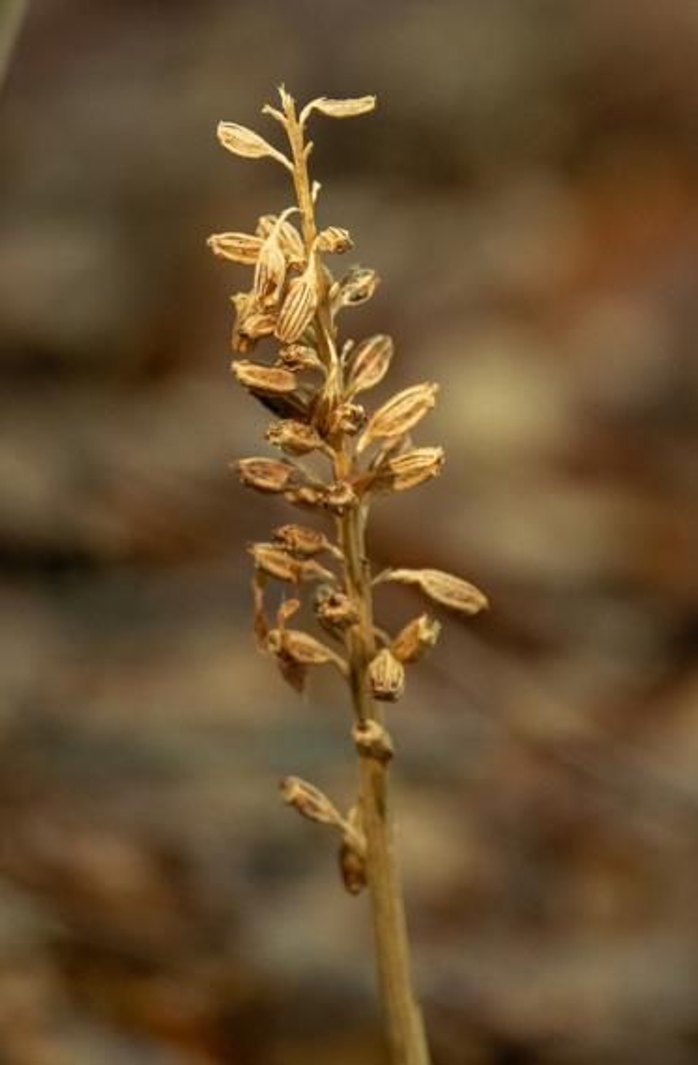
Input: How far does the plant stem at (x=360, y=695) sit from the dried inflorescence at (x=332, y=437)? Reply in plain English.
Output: It's about 0.035 m.
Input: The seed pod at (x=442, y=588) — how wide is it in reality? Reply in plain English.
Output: Approximately 0.004 m.
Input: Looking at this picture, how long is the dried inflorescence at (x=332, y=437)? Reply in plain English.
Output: That's around 0.104 m.
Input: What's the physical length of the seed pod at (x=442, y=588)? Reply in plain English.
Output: It's about 0.014 m long.
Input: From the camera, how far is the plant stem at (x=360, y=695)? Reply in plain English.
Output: 0.349 m from the camera.
